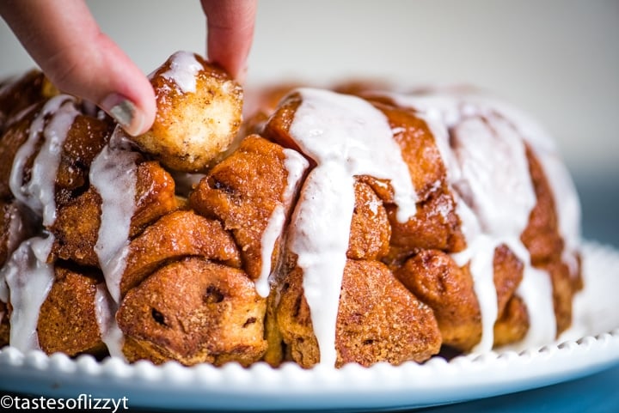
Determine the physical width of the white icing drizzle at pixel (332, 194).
I'd say 3.4 centimeters.
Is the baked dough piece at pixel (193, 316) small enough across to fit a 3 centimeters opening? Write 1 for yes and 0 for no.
0
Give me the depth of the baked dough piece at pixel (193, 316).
The camera is 35.2 centimeters from the baked dough piece at pixel (193, 316).
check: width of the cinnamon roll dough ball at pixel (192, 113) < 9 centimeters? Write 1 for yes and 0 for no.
1
